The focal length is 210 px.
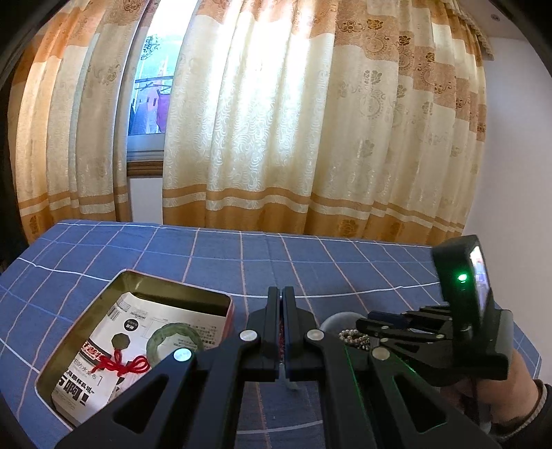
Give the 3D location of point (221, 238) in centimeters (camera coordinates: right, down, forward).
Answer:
(-11.3, 0.0, 41.4)

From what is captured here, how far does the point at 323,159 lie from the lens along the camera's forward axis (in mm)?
770

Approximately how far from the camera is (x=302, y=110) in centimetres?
67.5

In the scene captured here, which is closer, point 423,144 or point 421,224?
point 423,144

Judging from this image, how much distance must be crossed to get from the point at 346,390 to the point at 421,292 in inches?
16.11

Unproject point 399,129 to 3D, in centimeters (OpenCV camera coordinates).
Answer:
(56.6, -50.6, 77.6)

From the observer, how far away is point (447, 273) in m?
0.11

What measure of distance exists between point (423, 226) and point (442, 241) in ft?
0.72

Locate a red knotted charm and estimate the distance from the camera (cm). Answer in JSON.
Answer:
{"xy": [121, 366], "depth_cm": 14.0}

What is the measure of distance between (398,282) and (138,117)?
1.64 metres

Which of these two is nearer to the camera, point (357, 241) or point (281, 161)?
point (357, 241)

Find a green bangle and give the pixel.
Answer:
[173,337]

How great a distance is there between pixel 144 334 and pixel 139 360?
0.121 feet

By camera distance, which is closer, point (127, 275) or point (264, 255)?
point (127, 275)

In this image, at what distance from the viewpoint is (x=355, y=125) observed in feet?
2.36

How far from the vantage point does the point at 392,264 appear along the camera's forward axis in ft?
1.45

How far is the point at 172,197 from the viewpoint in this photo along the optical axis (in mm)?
678

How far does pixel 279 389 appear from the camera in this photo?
0.549 feet

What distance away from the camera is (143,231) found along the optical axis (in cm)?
37.8
